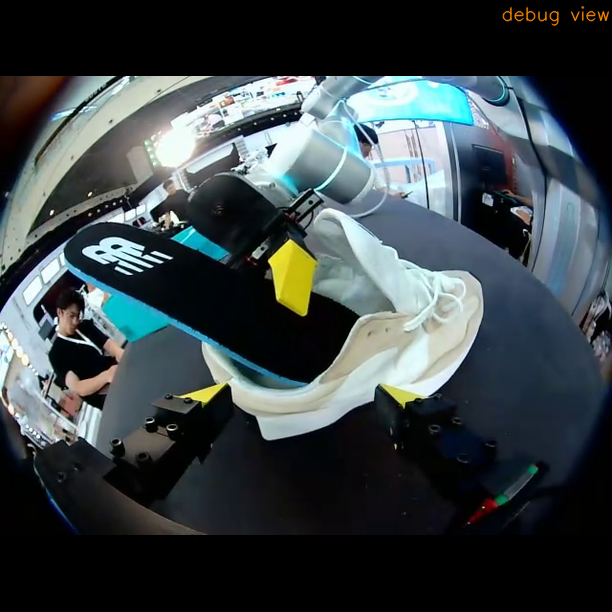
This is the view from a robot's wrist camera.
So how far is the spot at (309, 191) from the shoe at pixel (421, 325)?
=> ~14.0 centimeters
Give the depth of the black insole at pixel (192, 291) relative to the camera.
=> Roughly 9.4 centimeters.
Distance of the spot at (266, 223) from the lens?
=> Around 16.3 centimeters.
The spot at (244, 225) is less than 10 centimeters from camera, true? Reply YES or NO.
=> NO
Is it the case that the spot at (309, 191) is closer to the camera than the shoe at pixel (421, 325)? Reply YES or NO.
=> NO
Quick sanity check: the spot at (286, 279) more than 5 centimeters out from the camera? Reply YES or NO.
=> YES
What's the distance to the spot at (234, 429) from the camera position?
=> Around 19.0 centimeters.
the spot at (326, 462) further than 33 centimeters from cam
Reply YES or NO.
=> NO
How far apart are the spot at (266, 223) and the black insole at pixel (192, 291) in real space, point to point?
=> 9.9 centimeters
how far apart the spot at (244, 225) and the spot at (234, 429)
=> I'd say 21.4 centimeters.
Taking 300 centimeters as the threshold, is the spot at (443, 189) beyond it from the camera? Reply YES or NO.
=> NO
